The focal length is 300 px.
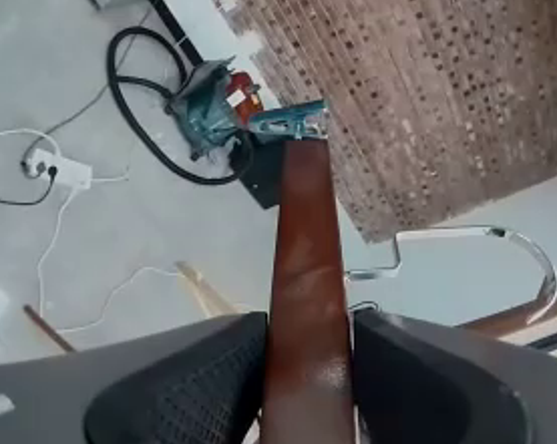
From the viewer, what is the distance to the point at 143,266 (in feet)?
3.915

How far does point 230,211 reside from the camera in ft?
5.859

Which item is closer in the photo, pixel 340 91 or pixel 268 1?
pixel 268 1

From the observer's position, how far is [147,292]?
3.847 feet

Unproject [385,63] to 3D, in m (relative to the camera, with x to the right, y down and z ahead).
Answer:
(0.673, -0.997, 1.665)

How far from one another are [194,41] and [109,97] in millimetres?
835

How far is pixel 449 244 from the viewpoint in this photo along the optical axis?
2.212m

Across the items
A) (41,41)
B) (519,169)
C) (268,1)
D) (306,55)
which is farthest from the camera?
(519,169)

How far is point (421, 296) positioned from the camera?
2.104 m

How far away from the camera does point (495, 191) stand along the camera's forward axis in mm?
2118

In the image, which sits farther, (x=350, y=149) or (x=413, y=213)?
(x=413, y=213)

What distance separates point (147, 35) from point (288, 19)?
86.0 cm

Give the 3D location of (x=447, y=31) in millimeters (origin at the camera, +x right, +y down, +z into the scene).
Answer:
(1029, -1141, 1434)

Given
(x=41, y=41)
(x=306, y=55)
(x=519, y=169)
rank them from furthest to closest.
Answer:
1. (x=519, y=169)
2. (x=306, y=55)
3. (x=41, y=41)

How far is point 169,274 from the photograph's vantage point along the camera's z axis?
1296 mm

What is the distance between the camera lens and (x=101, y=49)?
3.980 feet

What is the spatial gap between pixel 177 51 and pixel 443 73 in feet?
5.714

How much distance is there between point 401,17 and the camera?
1447 millimetres

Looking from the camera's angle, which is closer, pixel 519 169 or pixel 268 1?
pixel 268 1

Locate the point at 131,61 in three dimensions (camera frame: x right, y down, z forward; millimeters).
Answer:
(-793, -810, 1376)

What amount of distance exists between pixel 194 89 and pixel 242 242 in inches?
35.40

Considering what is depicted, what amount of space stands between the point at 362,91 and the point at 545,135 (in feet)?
4.894

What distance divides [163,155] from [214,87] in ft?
1.421
